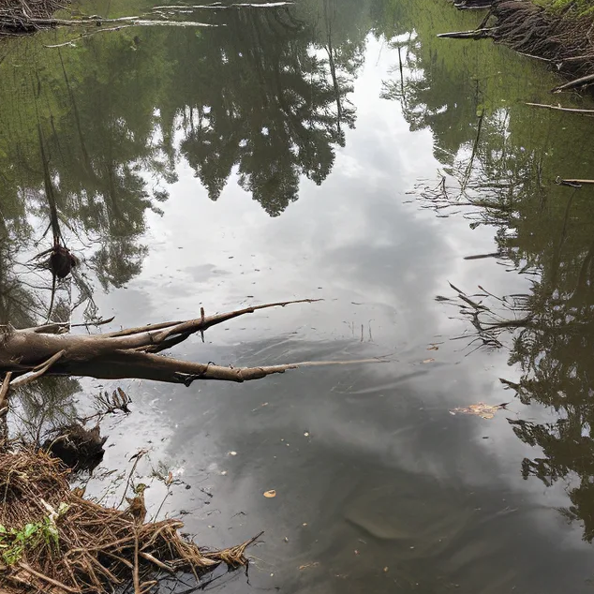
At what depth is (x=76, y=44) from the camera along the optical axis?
43.2 feet

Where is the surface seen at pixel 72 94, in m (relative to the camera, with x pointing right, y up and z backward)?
(-3.06, 2.77, -9.75)

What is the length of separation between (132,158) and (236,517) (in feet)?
17.0

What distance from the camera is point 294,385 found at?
12.5 feet

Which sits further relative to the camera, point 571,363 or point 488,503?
point 571,363

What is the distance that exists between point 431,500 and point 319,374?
1.05m

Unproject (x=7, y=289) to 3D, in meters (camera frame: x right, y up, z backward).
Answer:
(-1.87, 0.05, -4.75)

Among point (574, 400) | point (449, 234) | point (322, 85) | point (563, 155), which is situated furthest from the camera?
point (322, 85)

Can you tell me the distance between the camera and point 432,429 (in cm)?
344

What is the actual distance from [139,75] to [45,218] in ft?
18.6

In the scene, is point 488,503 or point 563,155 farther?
point 563,155

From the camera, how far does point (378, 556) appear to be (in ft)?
9.05

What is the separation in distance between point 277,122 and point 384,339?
5055mm

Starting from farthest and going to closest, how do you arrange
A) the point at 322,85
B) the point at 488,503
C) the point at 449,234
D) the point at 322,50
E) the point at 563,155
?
the point at 322,50 > the point at 322,85 > the point at 563,155 > the point at 449,234 > the point at 488,503

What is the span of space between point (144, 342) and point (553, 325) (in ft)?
7.65

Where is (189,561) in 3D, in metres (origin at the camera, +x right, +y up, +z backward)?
(-0.39, -0.95, -2.72)

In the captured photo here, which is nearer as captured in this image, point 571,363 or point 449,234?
point 571,363

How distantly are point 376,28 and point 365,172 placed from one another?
340 inches

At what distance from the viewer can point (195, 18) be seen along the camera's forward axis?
15688 millimetres

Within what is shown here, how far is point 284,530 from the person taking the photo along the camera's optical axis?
2.90 meters

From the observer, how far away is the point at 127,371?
152 inches

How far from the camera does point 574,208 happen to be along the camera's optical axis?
5903mm

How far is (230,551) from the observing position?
276 centimetres
